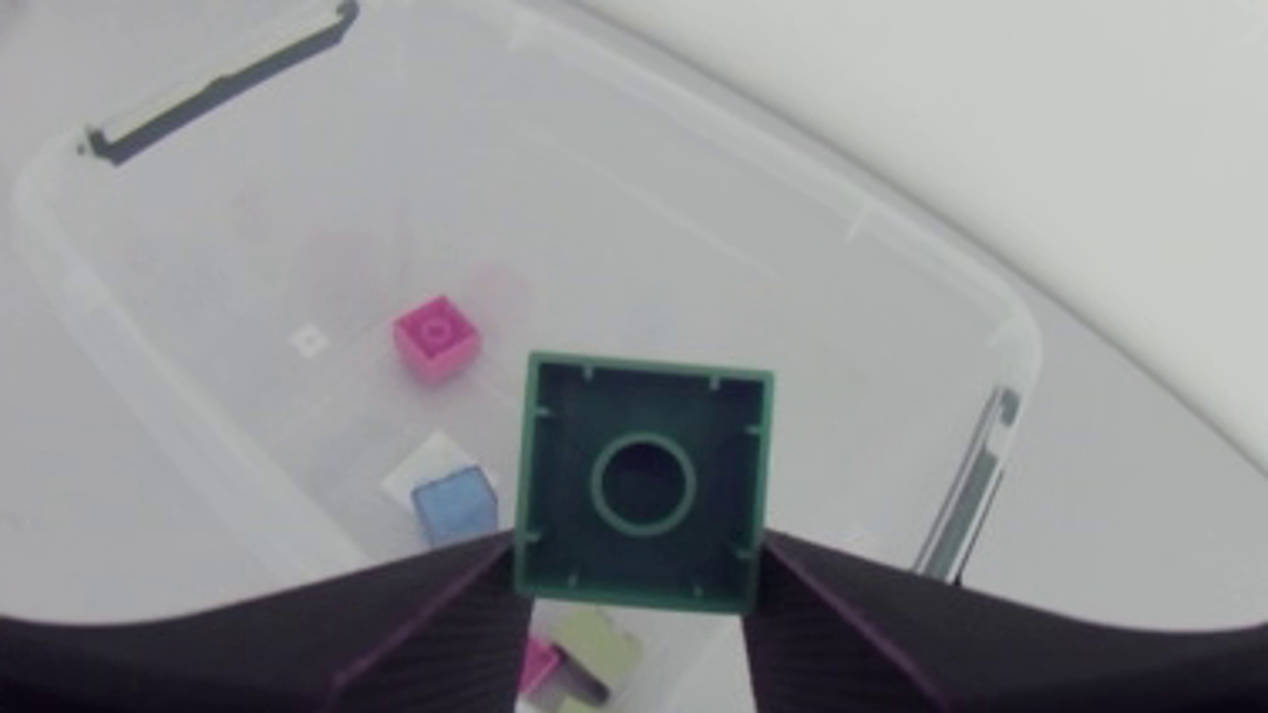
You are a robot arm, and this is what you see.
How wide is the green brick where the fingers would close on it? Something like 31 mm.
